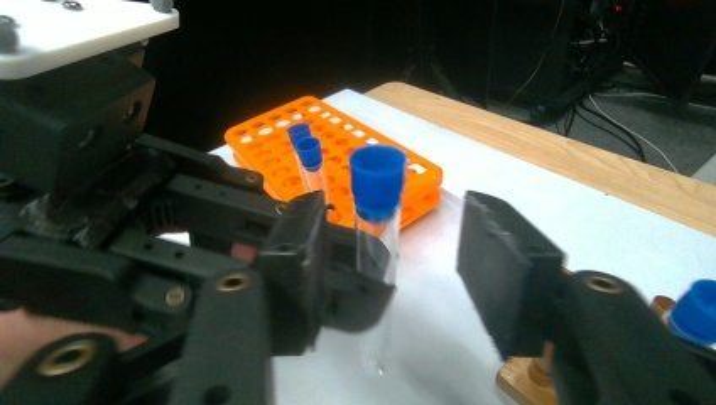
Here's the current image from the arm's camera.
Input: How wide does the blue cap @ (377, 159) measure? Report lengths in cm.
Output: 1.4 centimetres
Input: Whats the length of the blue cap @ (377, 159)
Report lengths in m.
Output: 0.021 metres
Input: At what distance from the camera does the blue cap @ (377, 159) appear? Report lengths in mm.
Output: 103 millimetres
